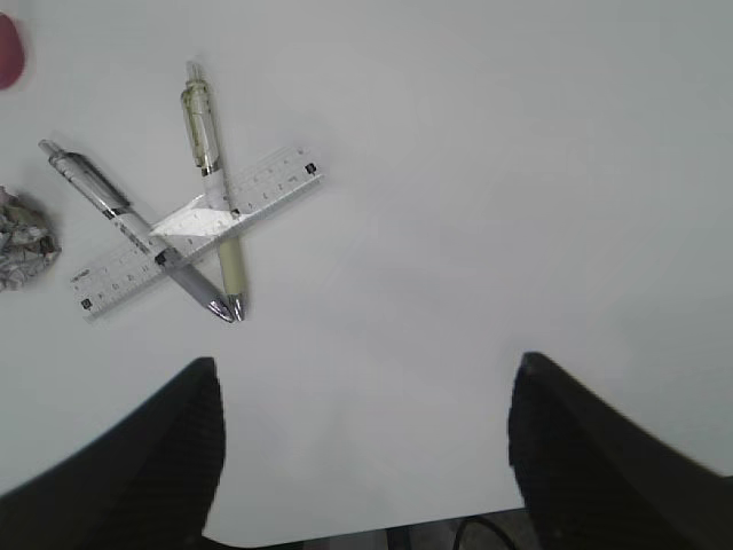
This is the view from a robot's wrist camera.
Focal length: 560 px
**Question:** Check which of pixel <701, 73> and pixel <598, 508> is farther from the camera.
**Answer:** pixel <701, 73>

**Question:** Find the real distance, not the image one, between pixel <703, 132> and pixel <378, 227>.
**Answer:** 18.8 centimetres

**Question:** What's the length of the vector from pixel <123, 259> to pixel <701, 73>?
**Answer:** 34.0 centimetres

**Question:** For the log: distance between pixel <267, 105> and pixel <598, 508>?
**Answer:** 28.8 centimetres

